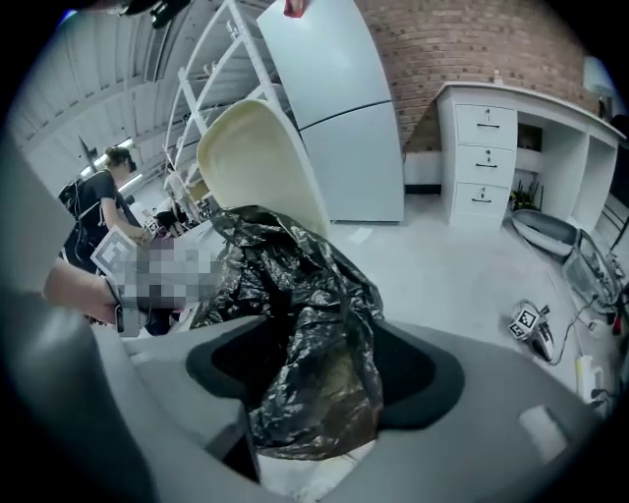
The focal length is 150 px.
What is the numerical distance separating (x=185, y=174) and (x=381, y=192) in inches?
150.41

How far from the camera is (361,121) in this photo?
0.570m

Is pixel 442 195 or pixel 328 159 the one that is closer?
pixel 328 159

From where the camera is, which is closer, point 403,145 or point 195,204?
point 403,145

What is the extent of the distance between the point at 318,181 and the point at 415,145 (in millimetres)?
857

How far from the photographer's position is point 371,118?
541 mm

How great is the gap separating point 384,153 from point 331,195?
0.423 m

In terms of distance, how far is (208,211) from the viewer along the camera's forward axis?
1992 millimetres

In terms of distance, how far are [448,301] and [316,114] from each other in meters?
1.060

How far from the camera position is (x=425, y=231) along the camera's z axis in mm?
761

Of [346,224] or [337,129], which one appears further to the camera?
[346,224]

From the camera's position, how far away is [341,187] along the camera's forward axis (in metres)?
0.875

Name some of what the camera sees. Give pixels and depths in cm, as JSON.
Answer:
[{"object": "fridge", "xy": [334, 108], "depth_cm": 57.8}]

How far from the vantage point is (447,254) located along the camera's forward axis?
586 mm

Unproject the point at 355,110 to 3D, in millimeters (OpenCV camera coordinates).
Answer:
(183, -646, 546)

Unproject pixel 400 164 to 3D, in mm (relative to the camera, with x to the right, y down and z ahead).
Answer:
(412, -405, 620)

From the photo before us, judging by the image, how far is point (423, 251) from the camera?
65.9 cm

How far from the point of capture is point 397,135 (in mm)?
537
